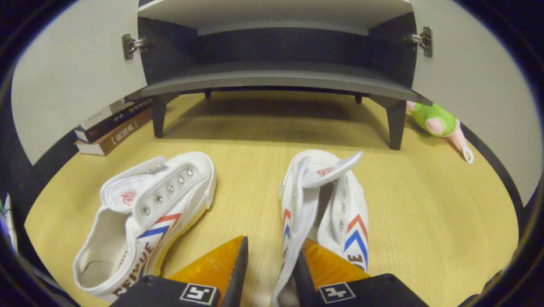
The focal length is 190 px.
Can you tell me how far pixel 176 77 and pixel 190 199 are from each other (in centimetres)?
27.1

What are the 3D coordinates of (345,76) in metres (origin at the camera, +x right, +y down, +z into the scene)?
(0.109, -0.131, 0.239)

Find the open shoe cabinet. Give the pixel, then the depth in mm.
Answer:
(274, 77), 218 mm

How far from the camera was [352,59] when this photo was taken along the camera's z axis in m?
0.41

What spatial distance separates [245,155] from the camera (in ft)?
0.93

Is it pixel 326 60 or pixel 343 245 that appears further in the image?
pixel 326 60

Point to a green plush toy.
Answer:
[434,120]

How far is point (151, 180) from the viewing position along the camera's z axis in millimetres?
157

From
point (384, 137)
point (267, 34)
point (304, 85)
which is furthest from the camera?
point (267, 34)

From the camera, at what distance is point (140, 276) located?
0.284 feet

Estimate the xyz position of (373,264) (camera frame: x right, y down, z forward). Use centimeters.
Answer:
(10.6, 12.4, 13.6)

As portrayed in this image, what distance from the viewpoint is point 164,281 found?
58 mm

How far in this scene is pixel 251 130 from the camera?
34.4 cm

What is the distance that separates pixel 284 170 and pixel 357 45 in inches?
16.91

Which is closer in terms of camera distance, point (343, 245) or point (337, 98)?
point (343, 245)

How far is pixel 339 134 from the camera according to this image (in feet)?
1.09

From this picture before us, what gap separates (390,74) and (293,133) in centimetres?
25.3

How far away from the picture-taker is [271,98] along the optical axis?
486 mm

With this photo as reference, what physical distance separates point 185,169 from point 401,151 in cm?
35.4
